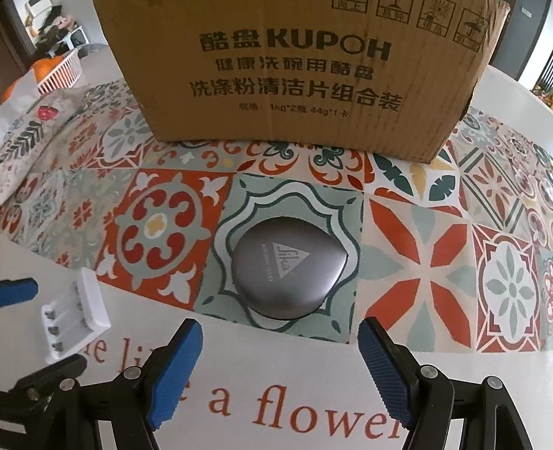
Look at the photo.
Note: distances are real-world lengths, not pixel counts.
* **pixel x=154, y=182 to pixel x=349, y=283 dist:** 16 centimeters
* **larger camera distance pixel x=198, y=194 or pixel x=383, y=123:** Pixel x=198, y=194
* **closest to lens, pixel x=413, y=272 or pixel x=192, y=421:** Pixel x=192, y=421
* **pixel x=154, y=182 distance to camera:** 19 centimeters
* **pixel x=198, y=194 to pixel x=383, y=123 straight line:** 14 centimeters
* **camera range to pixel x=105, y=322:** 13 centimeters
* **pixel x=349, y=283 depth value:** 14 centimeters
